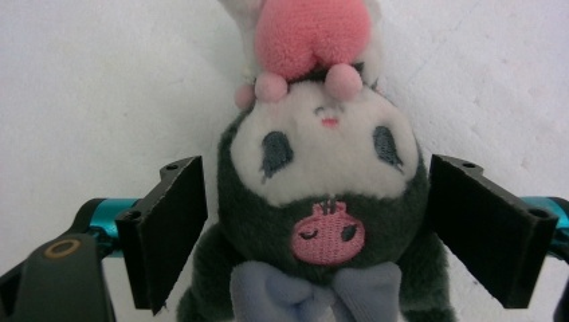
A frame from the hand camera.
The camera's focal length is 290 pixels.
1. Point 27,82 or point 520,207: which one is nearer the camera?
point 520,207
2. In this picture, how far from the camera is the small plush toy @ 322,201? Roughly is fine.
7 cm
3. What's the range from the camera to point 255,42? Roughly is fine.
8 cm
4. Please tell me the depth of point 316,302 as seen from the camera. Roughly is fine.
8 cm
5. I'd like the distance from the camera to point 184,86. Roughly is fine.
13 cm
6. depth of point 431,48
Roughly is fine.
12 cm
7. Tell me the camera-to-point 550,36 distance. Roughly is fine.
12 cm
